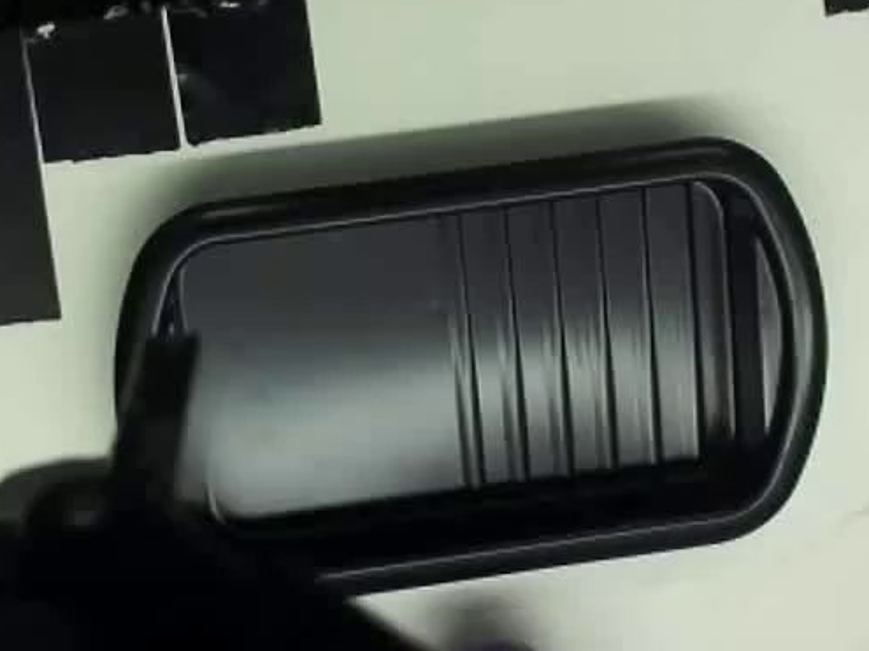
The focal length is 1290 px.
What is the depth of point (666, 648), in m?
0.528
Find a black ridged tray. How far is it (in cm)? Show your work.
Pixel: (567, 339)
Edge pixels: (446, 173), (499, 573)
Size in the image = sqrt((499 - 446)**2 + (573 - 173)**2) = 403 px
True size ~ 15.4 cm
Distance = focal length * true size / size in the image = 1290 * 15.4 / 403 = 49.3 cm
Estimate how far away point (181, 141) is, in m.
0.479
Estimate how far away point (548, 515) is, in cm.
49.6
